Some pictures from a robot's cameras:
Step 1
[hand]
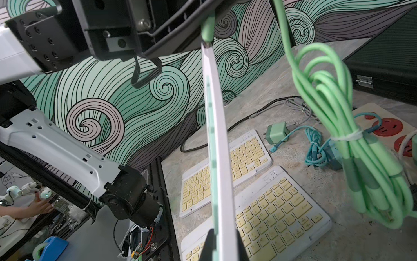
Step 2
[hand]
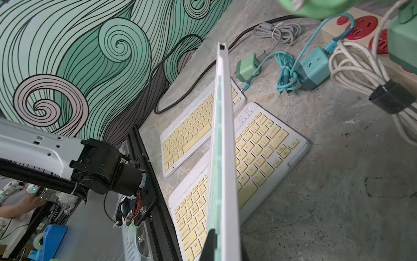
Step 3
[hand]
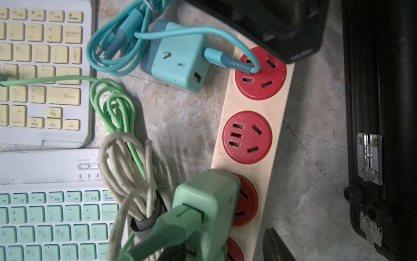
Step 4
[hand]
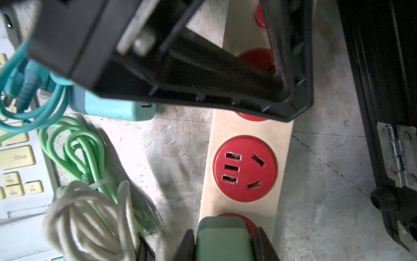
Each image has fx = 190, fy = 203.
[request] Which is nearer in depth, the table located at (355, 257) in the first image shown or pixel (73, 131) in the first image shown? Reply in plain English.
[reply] Measured from the camera, the closer of the table located at (355, 257) in the first image shown and pixel (73, 131) in the first image shown is the table located at (355, 257) in the first image shown.
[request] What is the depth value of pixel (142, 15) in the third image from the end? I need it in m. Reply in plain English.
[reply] The depth of pixel (142, 15) in the third image from the end is 0.614 m.
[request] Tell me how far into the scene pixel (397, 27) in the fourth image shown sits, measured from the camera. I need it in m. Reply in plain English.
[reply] In camera coordinates, pixel (397, 27) in the fourth image shown has a depth of 0.079 m.
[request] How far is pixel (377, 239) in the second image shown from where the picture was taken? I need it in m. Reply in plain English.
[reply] The z-distance from the camera to pixel (377, 239) in the second image shown is 0.161 m.
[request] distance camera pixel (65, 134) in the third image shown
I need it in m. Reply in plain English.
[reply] Pixel (65, 134) in the third image shown appears at a camera distance of 0.182 m.
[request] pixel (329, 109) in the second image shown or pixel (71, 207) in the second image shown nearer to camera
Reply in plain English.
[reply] Checking pixel (329, 109) in the second image shown against pixel (71, 207) in the second image shown, the one with less depth is pixel (329, 109) in the second image shown.
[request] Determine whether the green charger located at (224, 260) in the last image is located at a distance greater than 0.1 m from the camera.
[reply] no
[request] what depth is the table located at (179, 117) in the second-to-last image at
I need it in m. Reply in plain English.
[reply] The image puts the table located at (179, 117) in the second-to-last image at a depth of 0.178 m.
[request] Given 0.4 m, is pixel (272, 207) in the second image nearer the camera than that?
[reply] yes
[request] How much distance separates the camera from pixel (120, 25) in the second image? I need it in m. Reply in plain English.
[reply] From where the picture was taken, pixel (120, 25) in the second image is about 0.598 m away.
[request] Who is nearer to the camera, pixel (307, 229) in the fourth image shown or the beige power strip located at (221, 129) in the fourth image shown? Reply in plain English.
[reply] In the depth comparison of pixel (307, 229) in the fourth image shown and the beige power strip located at (221, 129) in the fourth image shown, the closer one is the beige power strip located at (221, 129) in the fourth image shown.
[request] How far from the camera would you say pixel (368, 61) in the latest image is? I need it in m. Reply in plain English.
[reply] The image puts pixel (368, 61) in the latest image at a depth of 0.102 m.
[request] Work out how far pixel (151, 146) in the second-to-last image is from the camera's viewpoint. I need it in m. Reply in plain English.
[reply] The depth of pixel (151, 146) in the second-to-last image is 0.161 m.
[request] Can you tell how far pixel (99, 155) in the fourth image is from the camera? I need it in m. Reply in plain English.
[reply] The estimated depth of pixel (99, 155) in the fourth image from the camera is 0.148 m.
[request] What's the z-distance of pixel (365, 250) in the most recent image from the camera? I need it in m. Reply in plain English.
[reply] The estimated depth of pixel (365, 250) in the most recent image from the camera is 0.136 m.
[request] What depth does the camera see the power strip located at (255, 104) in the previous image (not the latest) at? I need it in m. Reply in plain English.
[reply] The camera sees the power strip located at (255, 104) in the previous image (not the latest) at a depth of 0.141 m.
